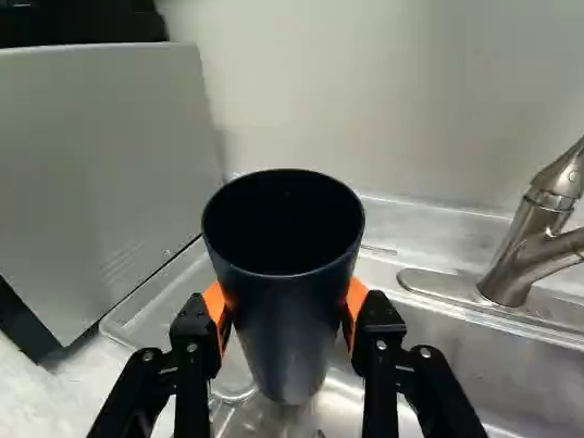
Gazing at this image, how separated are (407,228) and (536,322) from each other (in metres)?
0.208

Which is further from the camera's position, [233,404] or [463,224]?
[463,224]

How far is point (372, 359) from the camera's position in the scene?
0.372 ft

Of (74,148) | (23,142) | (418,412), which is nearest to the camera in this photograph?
(418,412)

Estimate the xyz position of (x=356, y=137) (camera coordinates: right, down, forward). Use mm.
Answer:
(107, -135, 445)

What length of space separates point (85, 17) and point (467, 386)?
0.693 m

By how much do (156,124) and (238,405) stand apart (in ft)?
1.195

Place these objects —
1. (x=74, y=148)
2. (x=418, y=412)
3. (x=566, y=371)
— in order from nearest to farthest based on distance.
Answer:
(x=418, y=412) → (x=74, y=148) → (x=566, y=371)

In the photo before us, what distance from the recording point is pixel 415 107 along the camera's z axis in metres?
0.394

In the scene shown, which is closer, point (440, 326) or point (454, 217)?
point (440, 326)

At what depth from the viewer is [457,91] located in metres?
0.367

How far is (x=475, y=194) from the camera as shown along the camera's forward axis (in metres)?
0.418

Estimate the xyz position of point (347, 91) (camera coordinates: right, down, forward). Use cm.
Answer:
(8.6, -19.6, 41.7)

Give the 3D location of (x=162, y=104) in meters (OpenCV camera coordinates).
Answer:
(-0.179, -0.157, 0.361)

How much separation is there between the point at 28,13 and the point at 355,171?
17.55 inches

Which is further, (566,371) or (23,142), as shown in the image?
(566,371)

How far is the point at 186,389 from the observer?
9.8cm

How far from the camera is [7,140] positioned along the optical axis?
0.215 m

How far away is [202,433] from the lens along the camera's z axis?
0.274 ft

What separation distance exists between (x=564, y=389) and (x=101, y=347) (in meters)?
0.614

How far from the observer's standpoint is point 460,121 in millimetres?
381

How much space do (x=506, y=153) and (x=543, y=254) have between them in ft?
0.543

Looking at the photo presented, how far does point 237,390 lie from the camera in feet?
0.832
